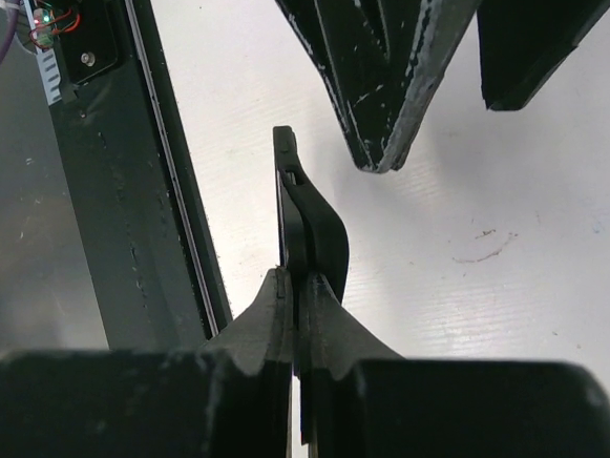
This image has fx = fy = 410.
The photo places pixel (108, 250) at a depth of 17 inches.
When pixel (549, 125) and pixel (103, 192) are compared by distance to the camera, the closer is pixel (549, 125).
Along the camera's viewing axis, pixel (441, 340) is 13 inches out.
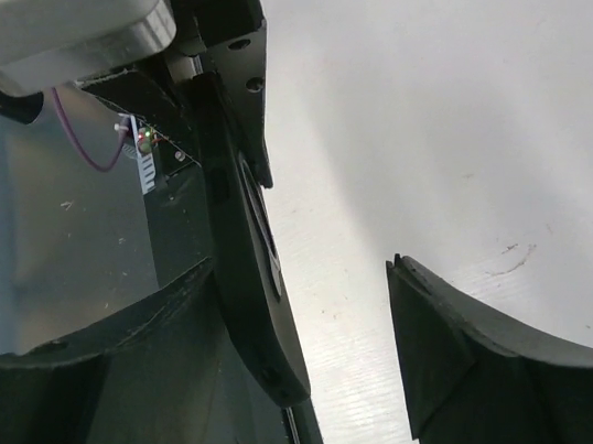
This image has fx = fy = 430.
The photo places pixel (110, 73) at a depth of 6 inches.
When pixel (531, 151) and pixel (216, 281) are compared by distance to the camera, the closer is pixel (216, 281).
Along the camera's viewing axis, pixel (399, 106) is 18 inches out.
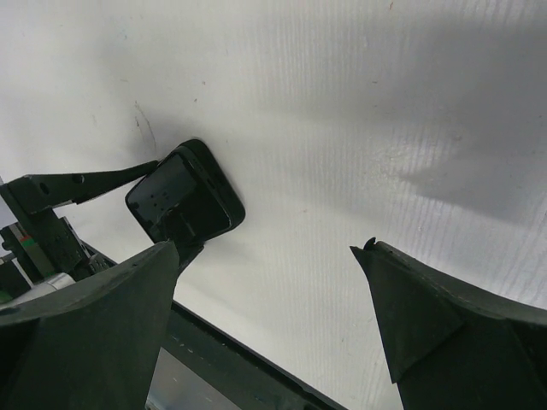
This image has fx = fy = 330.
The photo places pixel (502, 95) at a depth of 5 inches.
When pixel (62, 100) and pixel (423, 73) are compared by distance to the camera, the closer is pixel (423, 73).
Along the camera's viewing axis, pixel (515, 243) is 6 inches out.
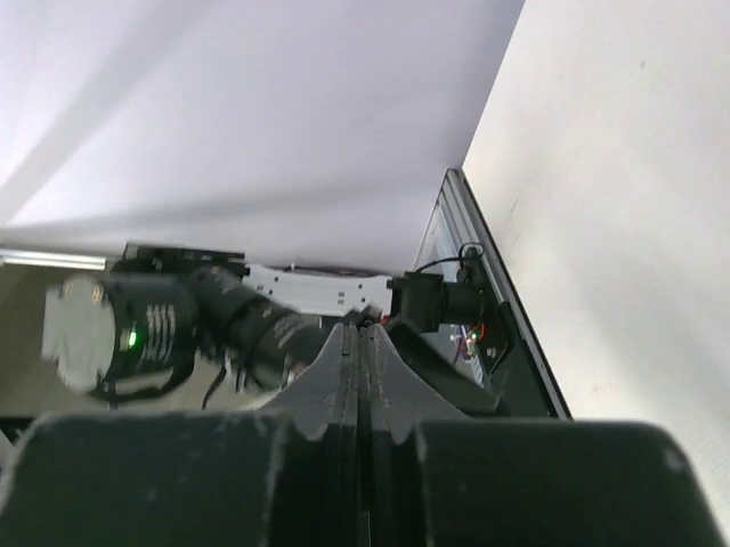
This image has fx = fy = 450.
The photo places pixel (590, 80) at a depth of 18 inches.
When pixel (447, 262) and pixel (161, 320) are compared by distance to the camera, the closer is pixel (161, 320).
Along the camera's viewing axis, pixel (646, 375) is 14 inches out.
